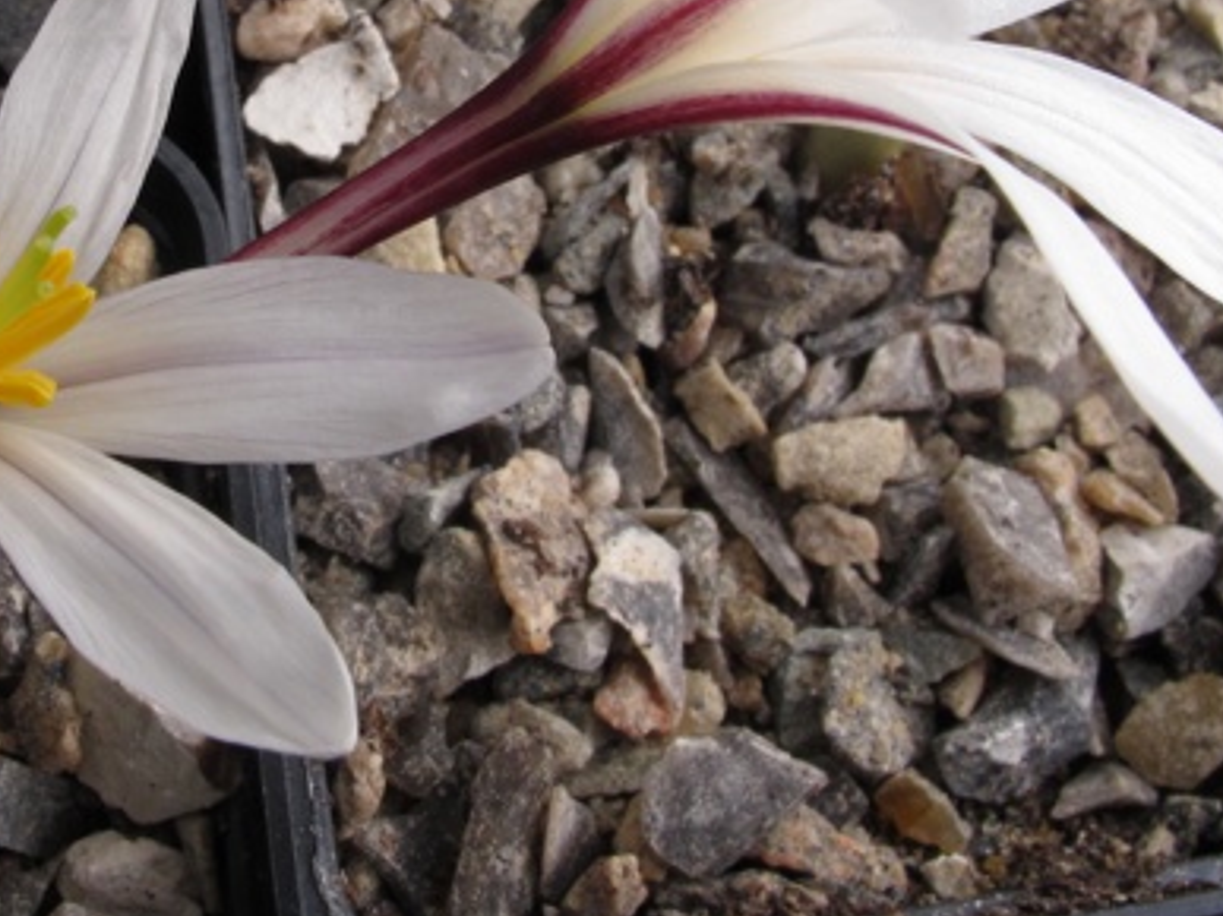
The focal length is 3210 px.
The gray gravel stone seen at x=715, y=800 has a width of 8mm.
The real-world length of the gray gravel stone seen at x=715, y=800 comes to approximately 13mm.
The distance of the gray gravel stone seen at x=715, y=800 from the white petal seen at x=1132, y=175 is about 69mm.
